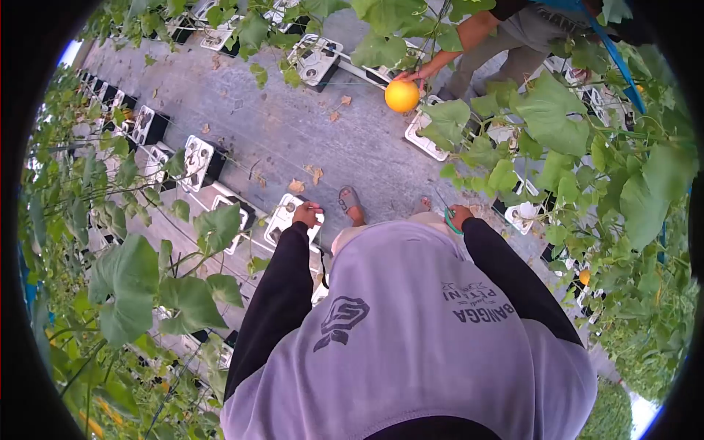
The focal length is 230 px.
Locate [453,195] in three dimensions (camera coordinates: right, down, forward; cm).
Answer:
(60.3, -22.1, 141.6)

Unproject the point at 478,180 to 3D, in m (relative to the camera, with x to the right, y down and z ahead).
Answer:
(0.528, -0.221, 0.926)

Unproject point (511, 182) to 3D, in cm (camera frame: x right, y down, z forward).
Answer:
(45.8, -14.3, 57.9)

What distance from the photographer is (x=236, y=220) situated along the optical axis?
65.1 centimetres

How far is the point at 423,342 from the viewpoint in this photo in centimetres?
18.9

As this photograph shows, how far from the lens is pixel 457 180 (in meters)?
1.02

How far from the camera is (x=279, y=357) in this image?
20.2 cm

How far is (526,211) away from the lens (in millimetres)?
1219

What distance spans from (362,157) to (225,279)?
1.03 m

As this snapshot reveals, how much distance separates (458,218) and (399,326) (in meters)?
0.52

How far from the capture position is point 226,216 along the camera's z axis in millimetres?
624

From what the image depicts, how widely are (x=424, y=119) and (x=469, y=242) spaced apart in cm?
73.2

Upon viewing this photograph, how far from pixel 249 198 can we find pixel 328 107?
0.78 meters

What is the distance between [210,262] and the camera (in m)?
1.48

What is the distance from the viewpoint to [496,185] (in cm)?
59.1

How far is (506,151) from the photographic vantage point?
0.60m

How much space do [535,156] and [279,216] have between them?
117.5 centimetres

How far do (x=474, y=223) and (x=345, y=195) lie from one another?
91.2 centimetres
